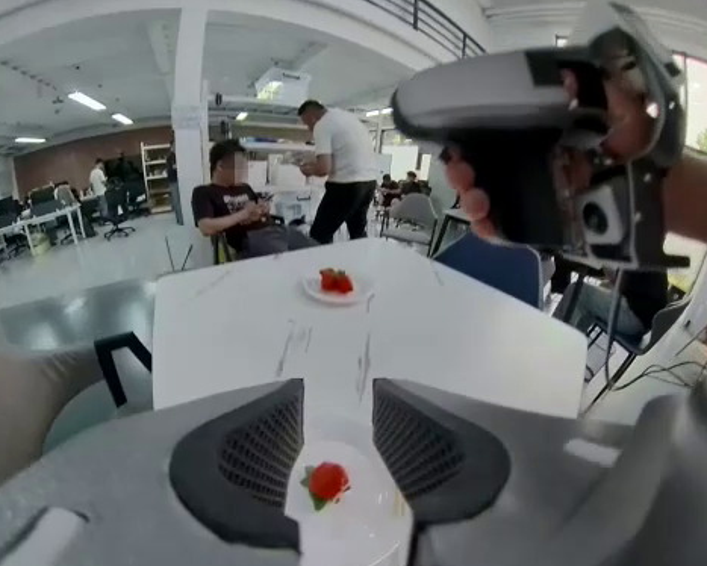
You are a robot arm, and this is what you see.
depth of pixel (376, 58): 204.9 centimetres
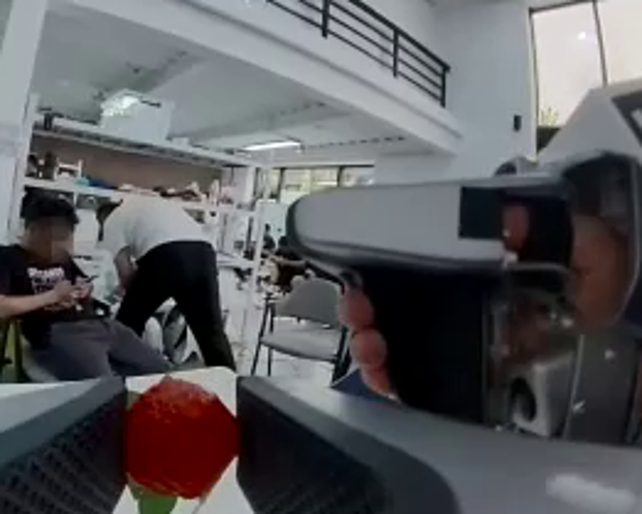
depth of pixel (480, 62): 518.5 centimetres
